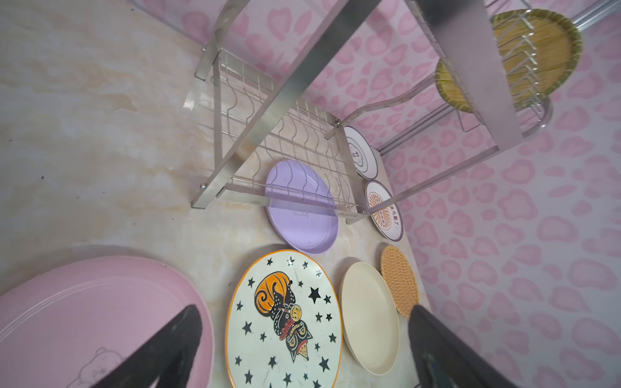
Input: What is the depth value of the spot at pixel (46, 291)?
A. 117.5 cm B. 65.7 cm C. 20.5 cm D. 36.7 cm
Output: C. 20.5 cm
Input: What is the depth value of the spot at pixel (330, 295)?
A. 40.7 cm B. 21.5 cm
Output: A. 40.7 cm
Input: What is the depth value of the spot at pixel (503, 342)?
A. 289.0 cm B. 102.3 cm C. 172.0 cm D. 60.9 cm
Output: D. 60.9 cm
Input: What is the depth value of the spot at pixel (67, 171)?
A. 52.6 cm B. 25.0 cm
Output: B. 25.0 cm
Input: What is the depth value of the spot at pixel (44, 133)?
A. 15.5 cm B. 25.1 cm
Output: B. 25.1 cm
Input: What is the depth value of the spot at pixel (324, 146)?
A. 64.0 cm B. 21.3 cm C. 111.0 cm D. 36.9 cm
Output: A. 64.0 cm
